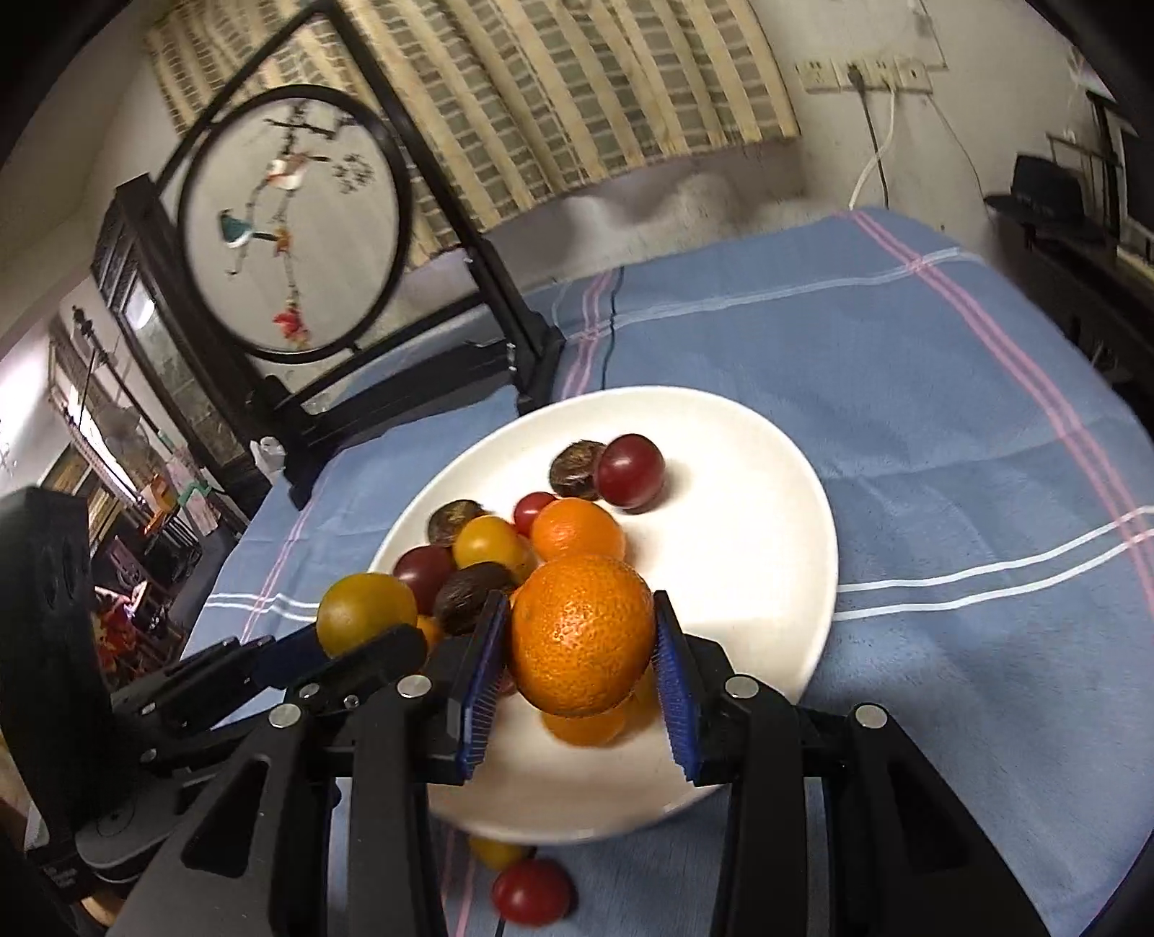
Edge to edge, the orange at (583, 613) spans 0.035 metres.
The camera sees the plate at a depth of 0.199 metres.
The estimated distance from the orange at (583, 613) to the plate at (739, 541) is 0.127 metres.
